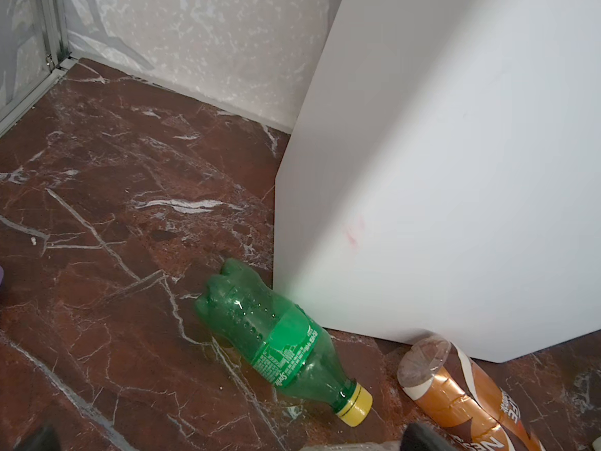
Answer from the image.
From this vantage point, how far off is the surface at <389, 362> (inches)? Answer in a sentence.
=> The distance from the camera to the surface at <389, 362> is 14 inches.
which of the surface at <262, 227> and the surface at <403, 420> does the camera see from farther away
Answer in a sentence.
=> In terms of distance to the camera, between the surface at <262, 227> and the surface at <403, 420> the larger belongs to the surface at <262, 227>.
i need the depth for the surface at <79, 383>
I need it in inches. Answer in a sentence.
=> Relative to the camera, the surface at <79, 383> sits at a depth of 9 inches.
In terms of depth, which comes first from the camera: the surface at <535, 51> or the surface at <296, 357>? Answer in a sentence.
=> Weighing the surface at <535, 51> against the surface at <296, 357> for camera distance, the nearer is the surface at <535, 51>.
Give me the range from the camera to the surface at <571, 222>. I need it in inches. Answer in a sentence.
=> Measured from the camera, the surface at <571, 222> is 9 inches away.
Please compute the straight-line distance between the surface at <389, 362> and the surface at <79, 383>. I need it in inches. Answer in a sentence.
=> As the crow flies, the surface at <389, 362> to the surface at <79, 383> is 11 inches.
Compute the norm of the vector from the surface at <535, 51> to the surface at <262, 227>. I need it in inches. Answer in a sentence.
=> Going straight from the surface at <535, 51> to the surface at <262, 227> covers 11 inches.
